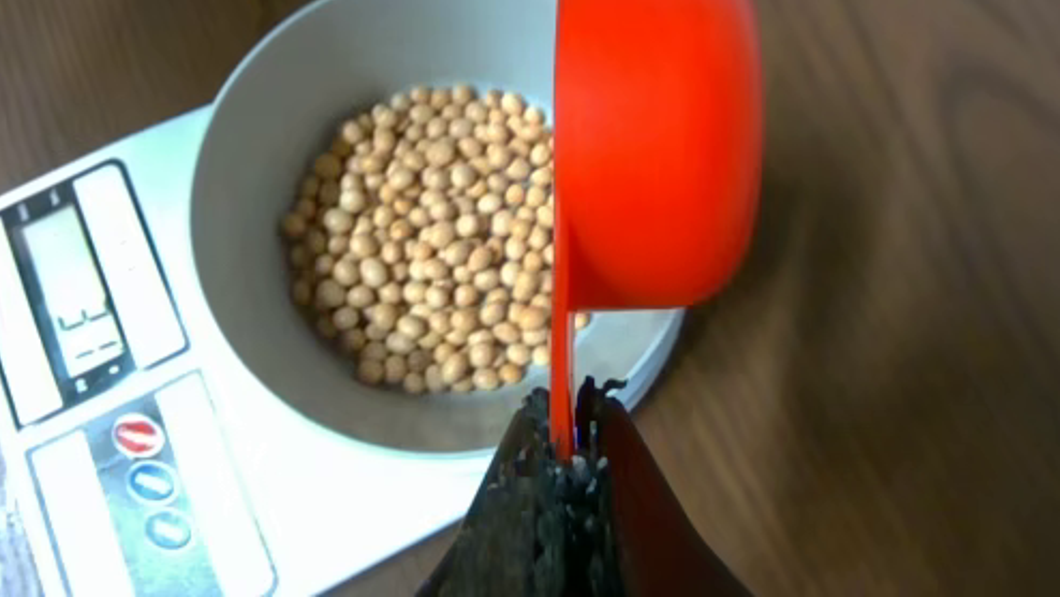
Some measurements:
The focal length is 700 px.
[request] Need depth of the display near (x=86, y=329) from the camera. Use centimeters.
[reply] 21.0
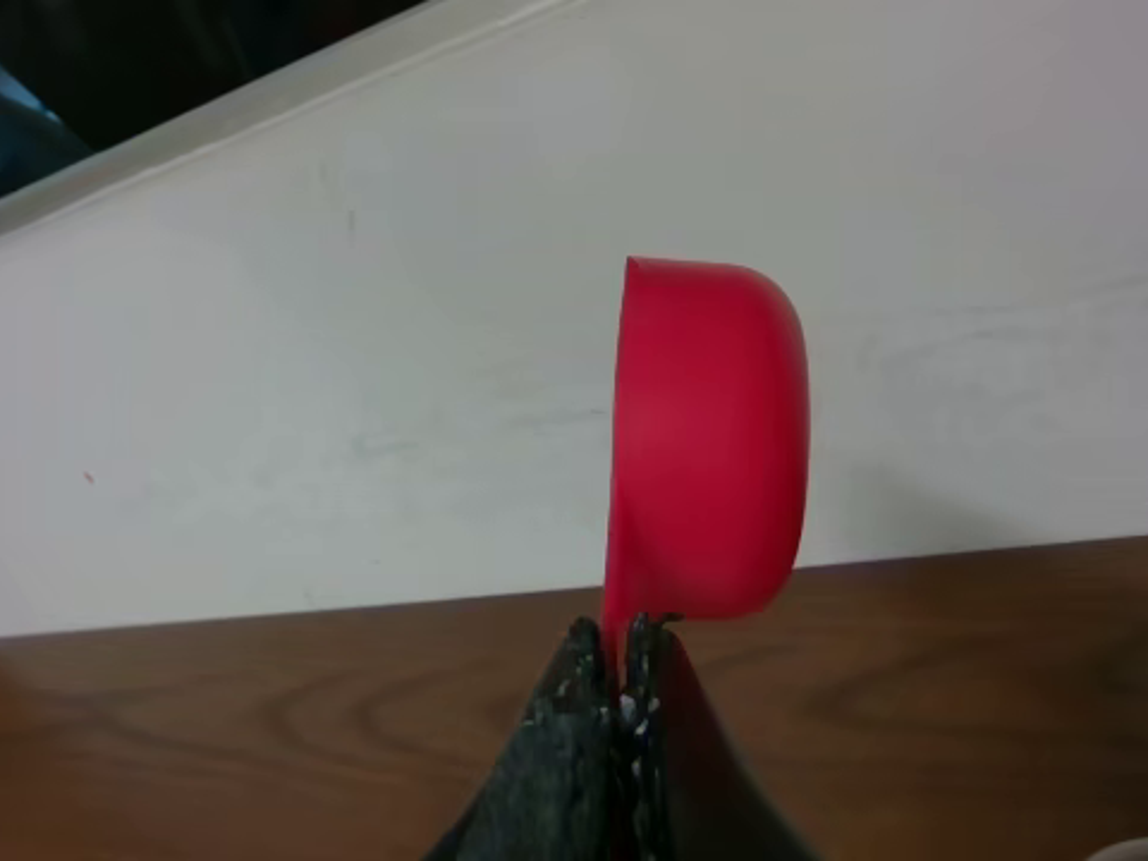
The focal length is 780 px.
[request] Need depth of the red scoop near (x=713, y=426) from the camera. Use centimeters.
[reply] 9.4
